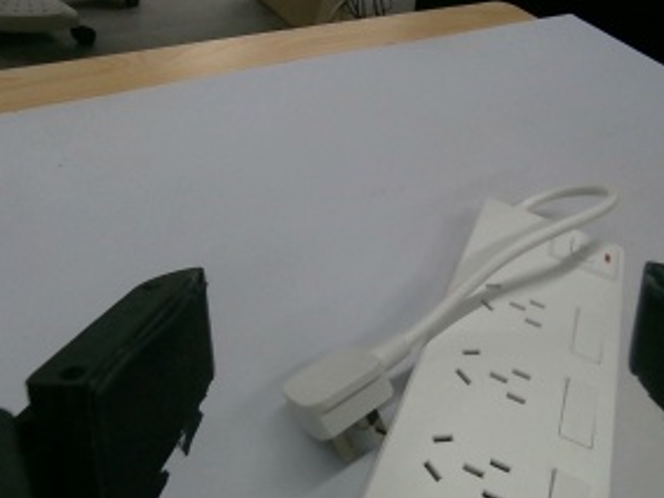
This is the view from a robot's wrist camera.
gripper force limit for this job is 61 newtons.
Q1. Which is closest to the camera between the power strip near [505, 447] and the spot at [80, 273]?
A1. power strip near [505, 447]

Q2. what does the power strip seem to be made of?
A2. it looks like it's made of white plastic.

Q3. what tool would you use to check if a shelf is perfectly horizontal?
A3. a spirit level

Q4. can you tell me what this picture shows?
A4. a white power strip with its cord and plug lies on a pale tabletop, with dark gripper fingers at the left and right edges.

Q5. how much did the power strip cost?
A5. can't tell from the photo.

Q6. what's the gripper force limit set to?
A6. it's set to 61 newtons.

